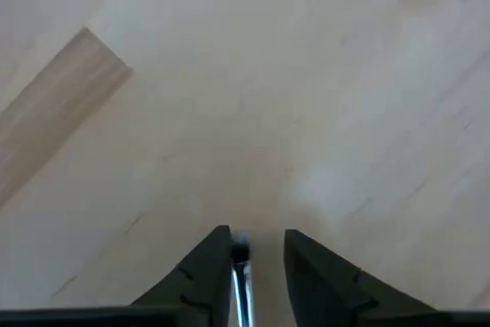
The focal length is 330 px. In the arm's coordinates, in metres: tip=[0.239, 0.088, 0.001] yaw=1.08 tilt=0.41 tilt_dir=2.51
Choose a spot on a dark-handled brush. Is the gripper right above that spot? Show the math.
Dark-handled brush: at (241, 264)
Where the gripper would land: (259, 240)
Offset right in the image ≈ -0.007 m
Offset up in the image ≈ -0.008 m
Image right, in the arm's axes = (cos(yaw), sin(yaw)) = (cos(1.08), sin(1.08)) = (0.471, 0.882)
Image up, in the arm's axes = (-sin(yaw), cos(yaw)) = (-0.882, 0.471)
Move = offset right · image right + offset up · image up = -0.007 · (0.471, 0.882) + (-0.008) · (-0.882, 0.471) = (0.004, -0.010) m
New position = tip + move = (0.239, 0.088) + (0.004, -0.010) = (0.243, 0.078) m
Length of the move = √(0.004² + (-0.010)²) = 0.011 m
Lined up (within 0.02 m)? 0.011 < 0.02, so yes
